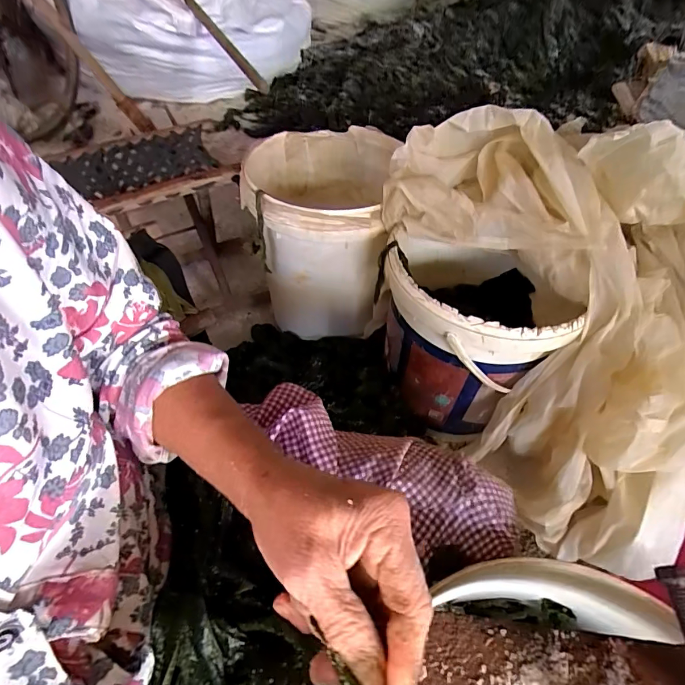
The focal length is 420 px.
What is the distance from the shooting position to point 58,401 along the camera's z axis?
0.224 metres

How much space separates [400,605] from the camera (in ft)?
0.573

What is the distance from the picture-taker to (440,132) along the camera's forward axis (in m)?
0.622

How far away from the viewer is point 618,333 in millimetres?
518

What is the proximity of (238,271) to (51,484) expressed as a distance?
0.910 m

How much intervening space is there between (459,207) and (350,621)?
20.99 inches

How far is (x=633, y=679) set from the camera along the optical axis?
25.2 cm

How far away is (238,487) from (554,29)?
105.27 inches

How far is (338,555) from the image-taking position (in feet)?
0.620

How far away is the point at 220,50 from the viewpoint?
119.6 cm

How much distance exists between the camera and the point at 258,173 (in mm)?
751

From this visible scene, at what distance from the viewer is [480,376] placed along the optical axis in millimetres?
581

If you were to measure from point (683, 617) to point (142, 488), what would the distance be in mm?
332

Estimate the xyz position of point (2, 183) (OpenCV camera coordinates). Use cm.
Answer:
(-15.0, -7.0, 18.6)

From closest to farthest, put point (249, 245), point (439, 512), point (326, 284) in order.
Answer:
1. point (439, 512)
2. point (326, 284)
3. point (249, 245)

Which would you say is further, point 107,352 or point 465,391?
point 465,391

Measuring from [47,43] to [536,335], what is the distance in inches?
67.74

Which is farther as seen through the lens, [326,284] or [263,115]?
[263,115]

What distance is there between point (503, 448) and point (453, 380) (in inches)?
6.68

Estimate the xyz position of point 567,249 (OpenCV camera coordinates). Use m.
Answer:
(0.303, -0.126, 0.568)

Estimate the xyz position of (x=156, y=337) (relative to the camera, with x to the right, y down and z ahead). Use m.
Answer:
(-0.125, -0.004, 0.282)

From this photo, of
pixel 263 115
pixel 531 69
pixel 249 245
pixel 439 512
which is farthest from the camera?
pixel 531 69
